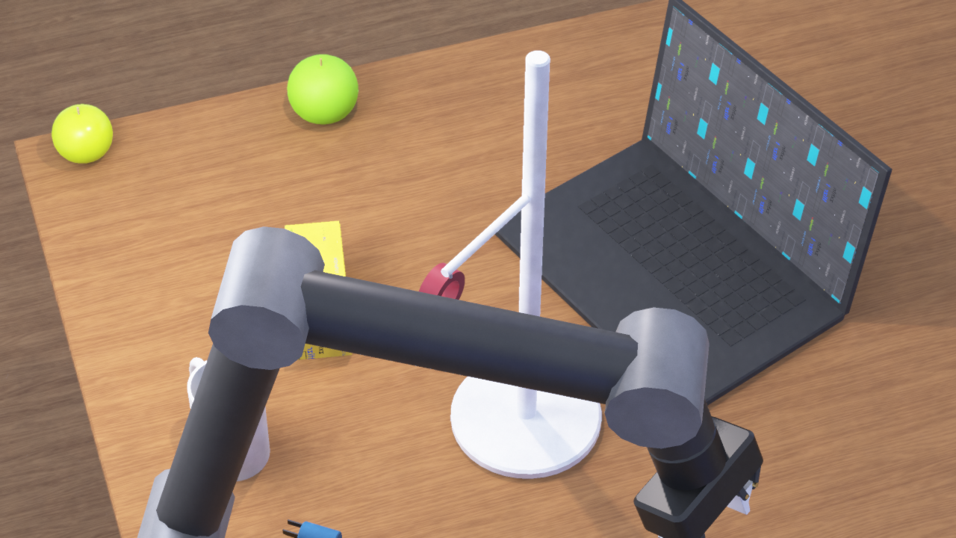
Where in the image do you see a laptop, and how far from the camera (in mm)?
(718, 210), 2545 mm

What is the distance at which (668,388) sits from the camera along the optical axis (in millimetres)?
1810

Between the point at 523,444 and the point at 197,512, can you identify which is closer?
the point at 197,512

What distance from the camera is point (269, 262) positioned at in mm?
1812

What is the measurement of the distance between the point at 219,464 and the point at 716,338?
669 mm

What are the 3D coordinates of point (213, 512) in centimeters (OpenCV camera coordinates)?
(-24.3, 22.4, 203.8)

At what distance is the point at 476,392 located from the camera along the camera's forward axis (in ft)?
7.747

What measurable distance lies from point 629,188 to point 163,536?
772mm

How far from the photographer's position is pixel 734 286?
97.06 inches

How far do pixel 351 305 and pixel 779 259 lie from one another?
811mm

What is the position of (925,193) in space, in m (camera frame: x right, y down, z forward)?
(0.521, -0.088, 2.581)

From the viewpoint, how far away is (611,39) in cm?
275.6

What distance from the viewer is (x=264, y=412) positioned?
7.437 feet

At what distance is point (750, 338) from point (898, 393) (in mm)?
169

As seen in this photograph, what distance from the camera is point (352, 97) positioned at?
8.596ft

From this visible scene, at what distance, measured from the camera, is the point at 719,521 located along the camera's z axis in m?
2.267

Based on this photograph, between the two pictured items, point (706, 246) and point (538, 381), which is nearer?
point (538, 381)
